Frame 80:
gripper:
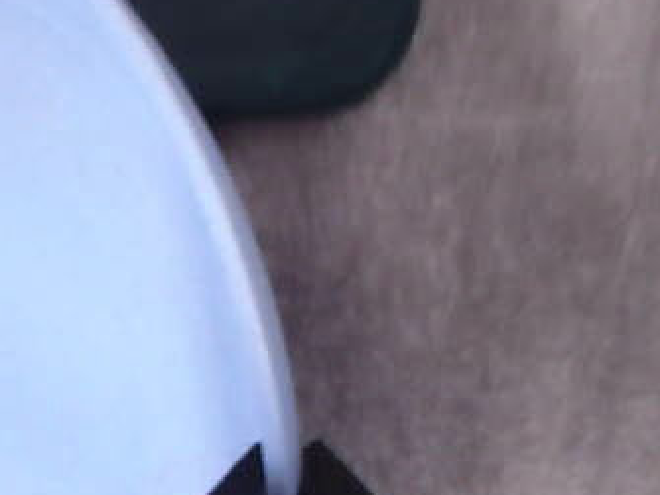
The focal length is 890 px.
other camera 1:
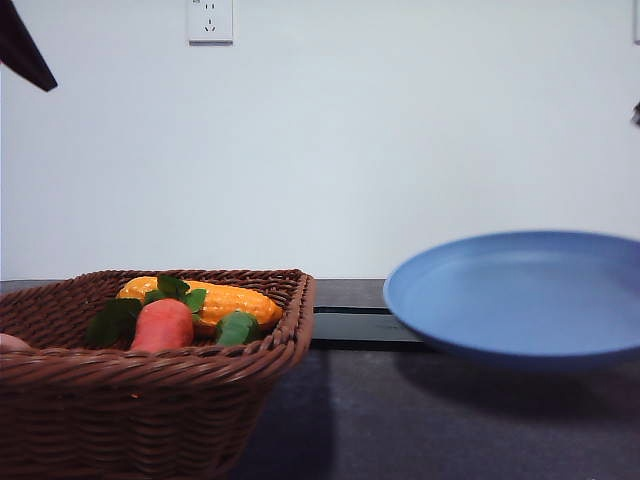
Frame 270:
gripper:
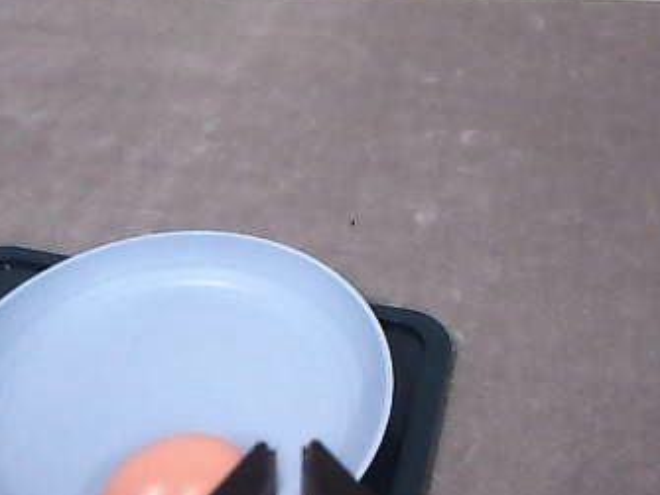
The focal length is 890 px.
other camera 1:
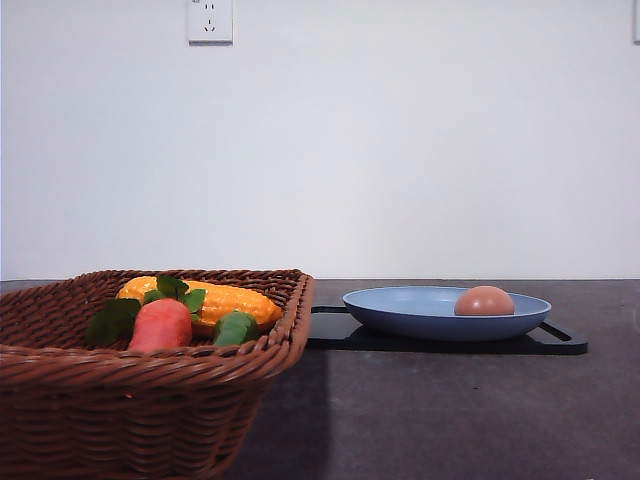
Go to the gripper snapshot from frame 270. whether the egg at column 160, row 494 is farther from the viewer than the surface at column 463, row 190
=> No.
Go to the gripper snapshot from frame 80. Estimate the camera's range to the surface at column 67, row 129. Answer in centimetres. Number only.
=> 14.0
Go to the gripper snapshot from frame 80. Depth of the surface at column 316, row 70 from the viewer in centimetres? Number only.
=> 20.3
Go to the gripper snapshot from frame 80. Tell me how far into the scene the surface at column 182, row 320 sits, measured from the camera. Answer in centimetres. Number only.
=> 13.3
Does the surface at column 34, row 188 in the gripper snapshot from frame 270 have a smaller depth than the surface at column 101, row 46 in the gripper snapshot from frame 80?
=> No.
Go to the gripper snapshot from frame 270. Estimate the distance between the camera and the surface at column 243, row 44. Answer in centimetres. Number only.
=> 68.2
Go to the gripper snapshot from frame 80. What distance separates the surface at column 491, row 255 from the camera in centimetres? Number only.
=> 19.0
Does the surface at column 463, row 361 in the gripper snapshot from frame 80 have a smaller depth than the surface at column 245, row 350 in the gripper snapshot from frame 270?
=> Yes.
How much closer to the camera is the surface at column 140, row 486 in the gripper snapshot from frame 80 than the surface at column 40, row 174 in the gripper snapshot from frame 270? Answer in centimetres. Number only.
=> 41.5
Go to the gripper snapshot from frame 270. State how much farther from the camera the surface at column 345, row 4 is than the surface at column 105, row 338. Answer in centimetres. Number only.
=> 29.4
